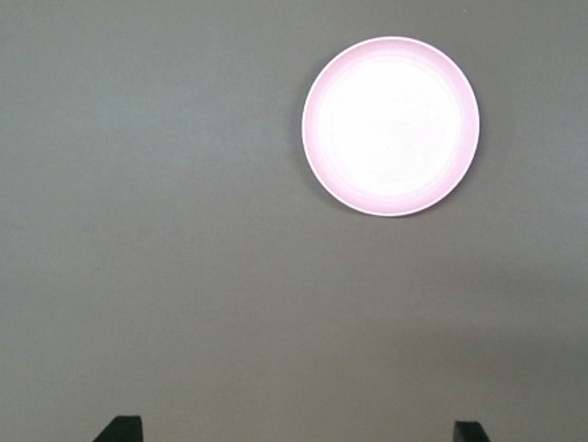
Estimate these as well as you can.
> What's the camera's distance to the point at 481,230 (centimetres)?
60.7 cm
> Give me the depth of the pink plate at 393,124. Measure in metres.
0.608 m
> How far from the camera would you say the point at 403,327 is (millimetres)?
623 mm
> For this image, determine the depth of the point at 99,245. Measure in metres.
0.665 m
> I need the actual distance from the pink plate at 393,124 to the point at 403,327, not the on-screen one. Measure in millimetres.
240 mm
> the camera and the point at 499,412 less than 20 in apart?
nope
